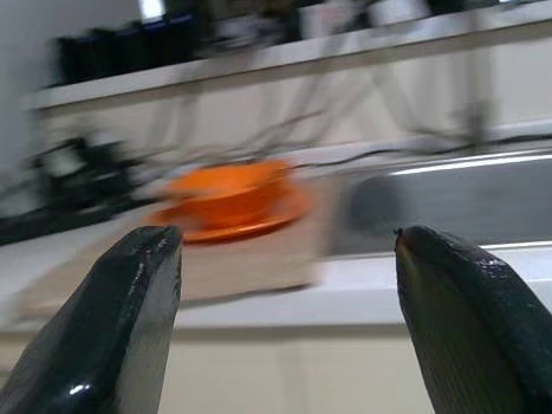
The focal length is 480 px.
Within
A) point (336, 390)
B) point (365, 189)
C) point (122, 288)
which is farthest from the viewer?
point (365, 189)

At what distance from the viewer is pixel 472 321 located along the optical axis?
7.2 cm

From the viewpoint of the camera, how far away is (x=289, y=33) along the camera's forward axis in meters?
0.923

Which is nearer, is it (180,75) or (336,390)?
(336,390)

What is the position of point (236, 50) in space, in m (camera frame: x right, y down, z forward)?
(-0.071, -0.283, 0.864)

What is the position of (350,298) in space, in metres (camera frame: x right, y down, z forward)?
(0.064, 0.080, 0.424)

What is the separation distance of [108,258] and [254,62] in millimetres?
848

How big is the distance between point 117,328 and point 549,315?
0.059 meters

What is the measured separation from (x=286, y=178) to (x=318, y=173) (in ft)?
0.632

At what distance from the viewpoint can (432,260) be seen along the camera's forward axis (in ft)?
0.291

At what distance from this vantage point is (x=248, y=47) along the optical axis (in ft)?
2.819

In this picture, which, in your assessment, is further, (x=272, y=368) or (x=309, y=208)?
(x=309, y=208)

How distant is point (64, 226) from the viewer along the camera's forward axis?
0.768 meters

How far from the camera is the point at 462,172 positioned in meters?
0.796

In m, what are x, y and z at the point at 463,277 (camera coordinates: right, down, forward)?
(0.030, 0.011, 0.078)

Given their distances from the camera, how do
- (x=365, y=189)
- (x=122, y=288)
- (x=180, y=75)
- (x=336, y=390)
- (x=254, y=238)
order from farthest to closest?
(x=180, y=75), (x=365, y=189), (x=254, y=238), (x=336, y=390), (x=122, y=288)

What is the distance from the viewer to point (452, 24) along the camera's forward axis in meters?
0.806

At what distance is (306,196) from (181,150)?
0.371 m

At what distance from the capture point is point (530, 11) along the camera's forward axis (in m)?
0.783

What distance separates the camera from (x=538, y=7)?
779 mm

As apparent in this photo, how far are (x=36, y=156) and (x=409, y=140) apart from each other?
2.294 feet

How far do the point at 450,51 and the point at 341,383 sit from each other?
0.627 m
